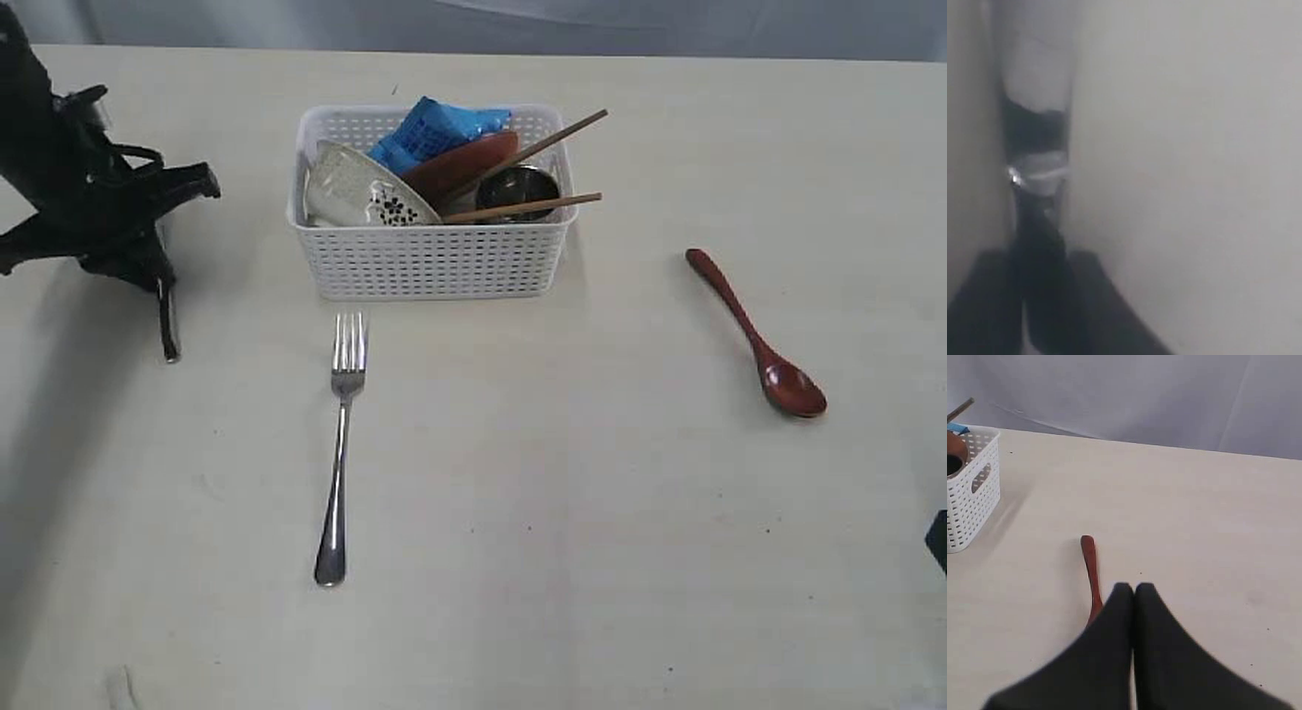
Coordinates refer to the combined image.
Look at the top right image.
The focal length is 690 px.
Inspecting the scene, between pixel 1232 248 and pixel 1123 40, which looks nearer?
pixel 1123 40

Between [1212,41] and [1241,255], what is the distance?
4.1 cm

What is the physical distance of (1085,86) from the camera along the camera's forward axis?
111 mm

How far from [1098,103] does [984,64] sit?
0.020 meters

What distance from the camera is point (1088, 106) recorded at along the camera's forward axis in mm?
112

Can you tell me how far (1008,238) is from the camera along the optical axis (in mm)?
117

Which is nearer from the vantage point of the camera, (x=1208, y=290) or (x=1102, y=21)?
(x=1102, y=21)

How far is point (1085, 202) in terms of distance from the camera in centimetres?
11.8

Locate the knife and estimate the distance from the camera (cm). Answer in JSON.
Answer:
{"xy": [1035, 10], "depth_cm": 10.4}

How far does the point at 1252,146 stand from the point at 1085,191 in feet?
0.100

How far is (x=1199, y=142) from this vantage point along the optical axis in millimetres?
121

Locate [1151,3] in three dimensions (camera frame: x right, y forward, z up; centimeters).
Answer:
(0.4, 10.9, 2.7)

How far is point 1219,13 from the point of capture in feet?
0.373

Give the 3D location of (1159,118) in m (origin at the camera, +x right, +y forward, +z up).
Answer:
(0.006, 0.117, 0.010)

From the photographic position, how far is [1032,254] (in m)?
0.115

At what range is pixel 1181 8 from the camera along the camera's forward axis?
0.366ft
